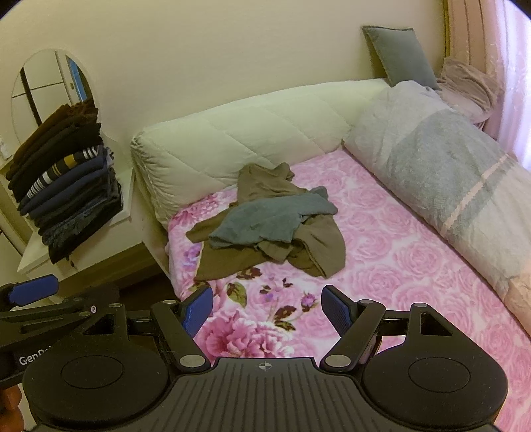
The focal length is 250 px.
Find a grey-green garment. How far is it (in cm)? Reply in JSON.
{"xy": [273, 219], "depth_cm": 71.1}
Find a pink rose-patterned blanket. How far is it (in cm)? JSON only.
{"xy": [268, 312], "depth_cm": 59.4}
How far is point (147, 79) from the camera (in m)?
0.810
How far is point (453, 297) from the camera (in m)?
0.477
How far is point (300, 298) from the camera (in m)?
0.567
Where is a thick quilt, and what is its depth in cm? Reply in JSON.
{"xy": [454, 176], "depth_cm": 60.6}
